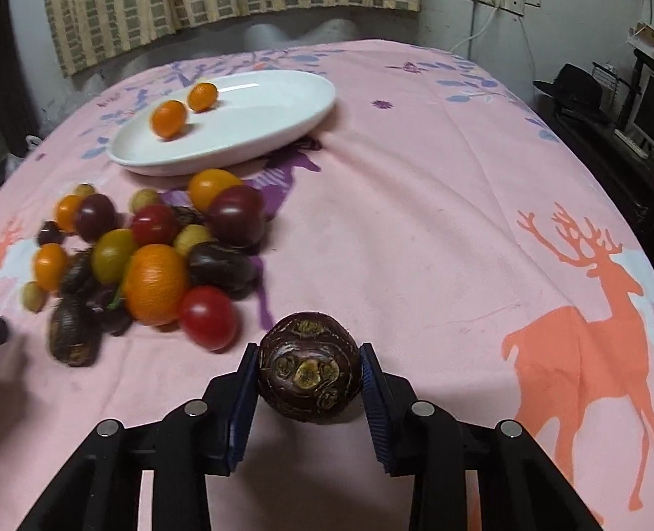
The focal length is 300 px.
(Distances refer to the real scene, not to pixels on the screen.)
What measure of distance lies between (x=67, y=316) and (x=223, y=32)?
1.13 m

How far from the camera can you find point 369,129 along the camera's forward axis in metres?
0.28

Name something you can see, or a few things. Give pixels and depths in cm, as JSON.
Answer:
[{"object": "dark purple round fruit", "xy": [309, 368], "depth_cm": 10.2}]

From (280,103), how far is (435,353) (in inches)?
12.73

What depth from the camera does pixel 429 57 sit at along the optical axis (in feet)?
1.59

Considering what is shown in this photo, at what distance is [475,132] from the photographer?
0.901 ft

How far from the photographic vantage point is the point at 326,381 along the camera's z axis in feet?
0.33

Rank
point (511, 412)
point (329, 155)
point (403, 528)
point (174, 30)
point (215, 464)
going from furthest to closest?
point (174, 30)
point (329, 155)
point (511, 412)
point (403, 528)
point (215, 464)

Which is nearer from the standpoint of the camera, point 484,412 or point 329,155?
point 484,412

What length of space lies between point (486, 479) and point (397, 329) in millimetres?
94

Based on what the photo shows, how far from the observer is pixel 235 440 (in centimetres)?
6.7

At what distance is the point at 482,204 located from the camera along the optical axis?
20.3 cm

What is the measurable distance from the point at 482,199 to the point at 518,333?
11.4 cm

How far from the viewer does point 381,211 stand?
0.20m

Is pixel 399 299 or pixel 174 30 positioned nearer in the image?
pixel 399 299

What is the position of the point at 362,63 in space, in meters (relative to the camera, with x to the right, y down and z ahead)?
(0.068, -0.358, 0.450)

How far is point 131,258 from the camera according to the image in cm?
14.1

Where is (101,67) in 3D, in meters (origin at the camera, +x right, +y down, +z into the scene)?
(-0.943, -0.870, 0.817)
